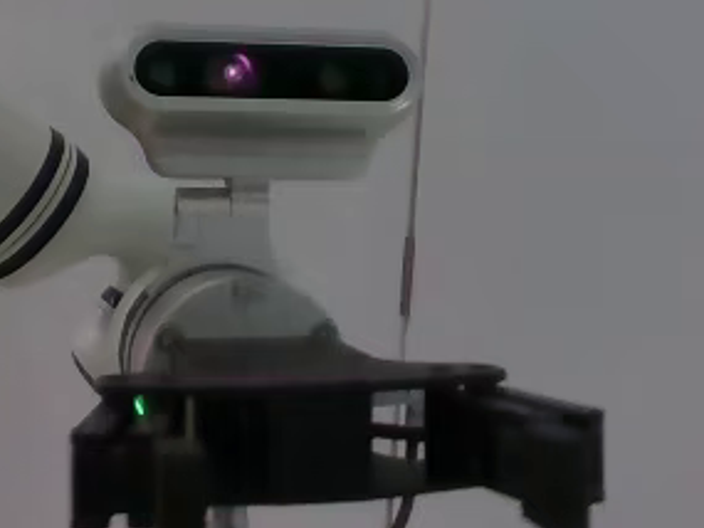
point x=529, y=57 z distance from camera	78.3 cm
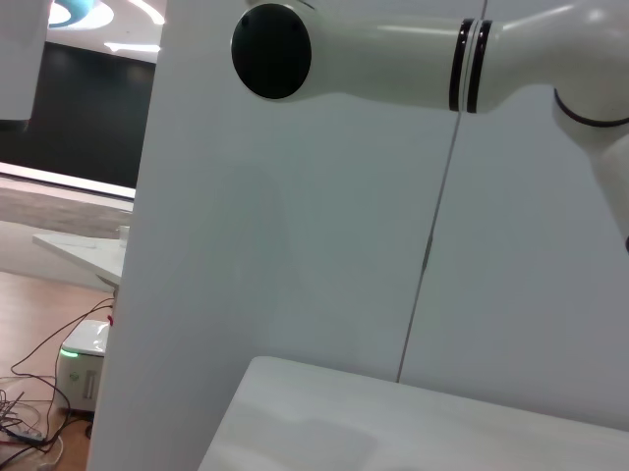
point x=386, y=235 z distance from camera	77.7 cm
